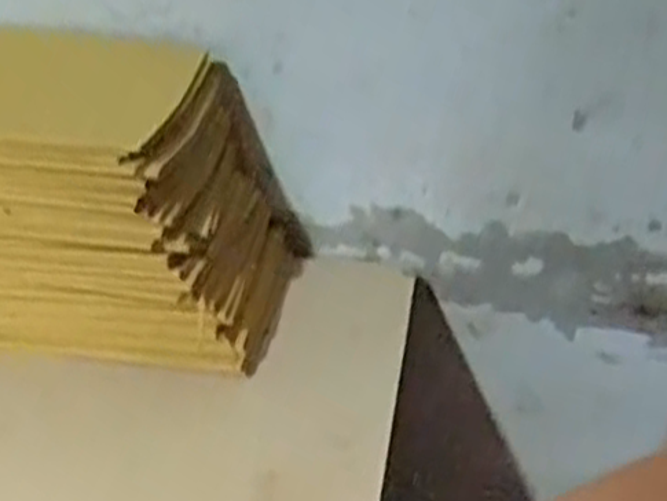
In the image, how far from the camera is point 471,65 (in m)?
0.674

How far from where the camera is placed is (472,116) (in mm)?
716

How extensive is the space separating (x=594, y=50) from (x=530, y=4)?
2.24 inches

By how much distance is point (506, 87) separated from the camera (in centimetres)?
69.8

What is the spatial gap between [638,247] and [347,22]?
256 millimetres

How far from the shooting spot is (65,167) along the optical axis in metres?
0.557

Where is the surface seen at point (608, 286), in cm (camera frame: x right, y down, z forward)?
(19.9, 2.6, 74.0)

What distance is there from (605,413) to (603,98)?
256 mm

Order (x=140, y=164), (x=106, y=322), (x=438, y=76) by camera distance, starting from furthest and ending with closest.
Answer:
(x=438, y=76) > (x=106, y=322) > (x=140, y=164)

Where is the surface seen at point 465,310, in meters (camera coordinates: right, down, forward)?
(0.099, 0.045, 0.768)

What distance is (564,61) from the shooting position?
2.217ft

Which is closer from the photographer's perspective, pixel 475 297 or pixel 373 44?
pixel 373 44

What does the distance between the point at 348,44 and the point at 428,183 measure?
0.363ft

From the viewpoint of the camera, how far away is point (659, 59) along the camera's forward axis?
628 millimetres

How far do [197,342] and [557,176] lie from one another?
0.963 ft

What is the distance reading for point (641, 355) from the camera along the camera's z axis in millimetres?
766

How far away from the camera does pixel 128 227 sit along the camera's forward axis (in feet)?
1.871

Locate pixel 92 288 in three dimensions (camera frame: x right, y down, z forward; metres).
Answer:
(-0.143, 0.023, 0.608)

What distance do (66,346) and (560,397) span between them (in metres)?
0.388

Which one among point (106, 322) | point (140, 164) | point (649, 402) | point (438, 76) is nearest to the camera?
point (140, 164)

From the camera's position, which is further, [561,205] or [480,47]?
[561,205]

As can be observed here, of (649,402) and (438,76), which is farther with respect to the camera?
(649,402)

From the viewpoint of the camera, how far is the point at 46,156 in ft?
1.827
